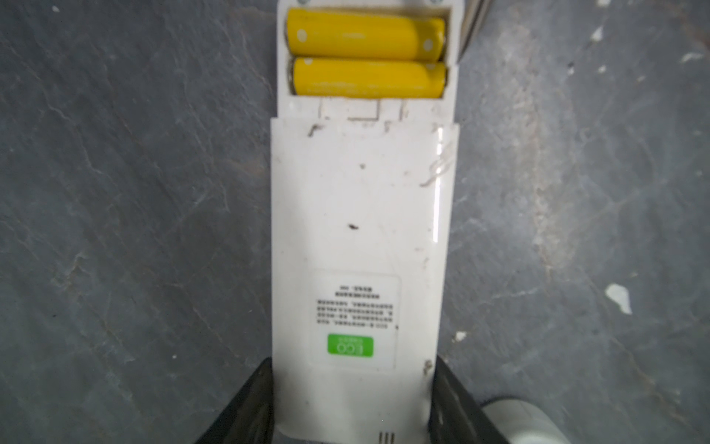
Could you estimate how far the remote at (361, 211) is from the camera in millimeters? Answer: 74
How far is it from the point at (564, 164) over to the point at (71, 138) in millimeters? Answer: 187
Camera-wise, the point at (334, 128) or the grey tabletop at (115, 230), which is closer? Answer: point at (334, 128)
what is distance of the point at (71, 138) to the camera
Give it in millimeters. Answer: 102
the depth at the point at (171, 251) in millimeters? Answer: 103
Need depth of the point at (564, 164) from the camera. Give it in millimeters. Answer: 81
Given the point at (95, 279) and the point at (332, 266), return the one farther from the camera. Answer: point at (95, 279)
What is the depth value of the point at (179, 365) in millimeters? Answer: 110
